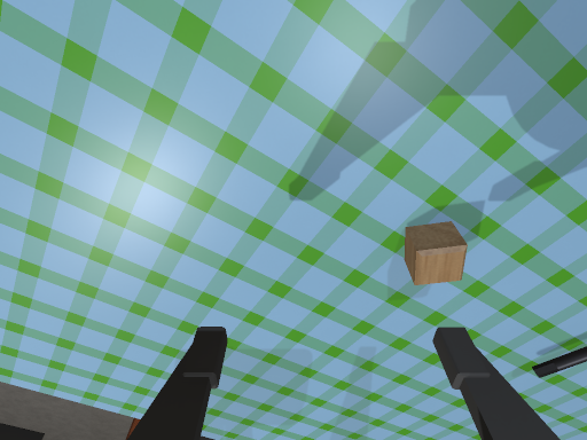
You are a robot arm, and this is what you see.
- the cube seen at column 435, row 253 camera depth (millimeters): 111
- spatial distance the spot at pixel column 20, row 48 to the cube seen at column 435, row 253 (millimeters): 141
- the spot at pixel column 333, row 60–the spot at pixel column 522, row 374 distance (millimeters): 199
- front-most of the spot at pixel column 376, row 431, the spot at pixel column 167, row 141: spot at pixel column 167, row 141
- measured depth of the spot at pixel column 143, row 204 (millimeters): 121
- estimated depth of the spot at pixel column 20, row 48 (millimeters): 92
